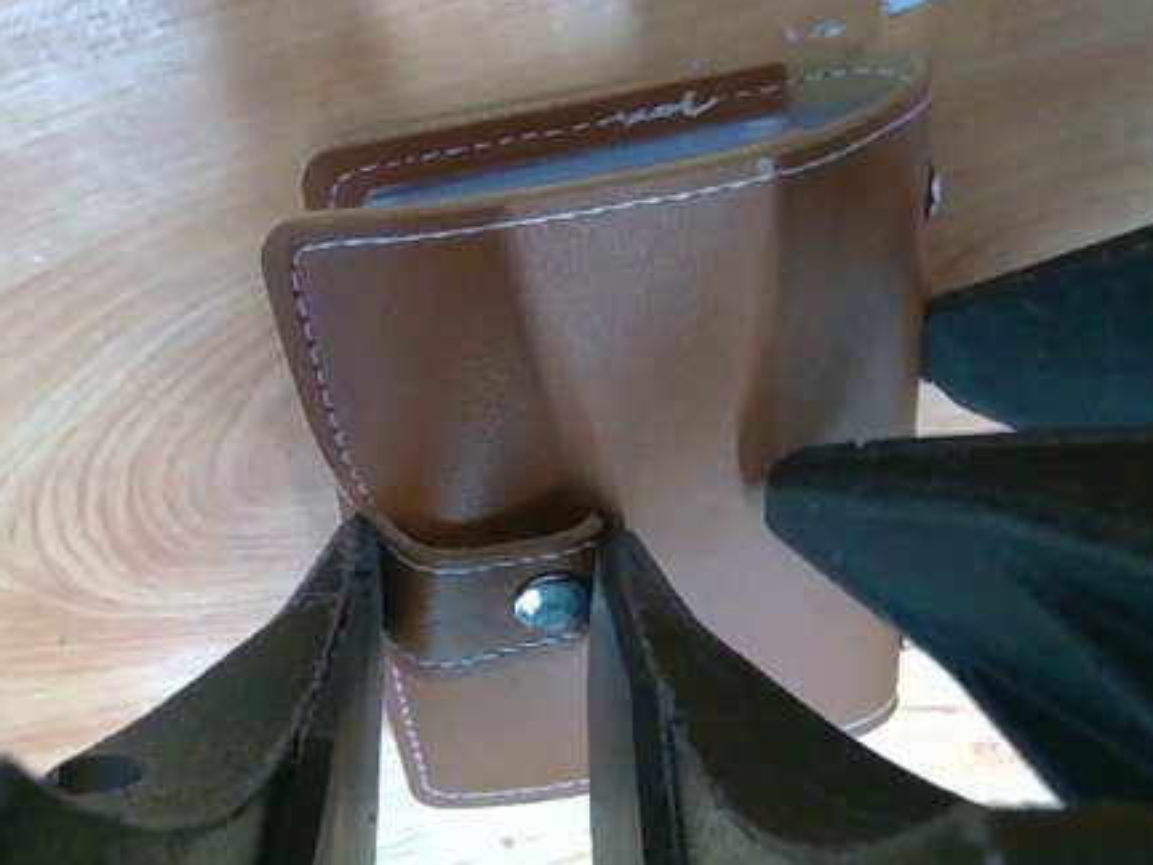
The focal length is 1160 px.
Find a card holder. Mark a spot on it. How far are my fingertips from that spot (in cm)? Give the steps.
Where the fingertips would meet: pixel (493, 547), depth: about 14.9 cm
Card holder: pixel (596, 286), depth: about 12.2 cm
Forward = object depth - fingertip depth = 12.2 - 14.9 = -2.7 cm
Right of the fingertips: about 1.1 cm
Down from the fingertips: about -3.1 cm
Total distance = sqrt(forward^2 + right^2 + down^2) = sqrt((-2.7)^2 + 1.1^2 + (-3.1)^2) = 4.3 cm
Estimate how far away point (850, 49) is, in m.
0.136
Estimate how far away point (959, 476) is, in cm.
11.2
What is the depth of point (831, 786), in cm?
7.1
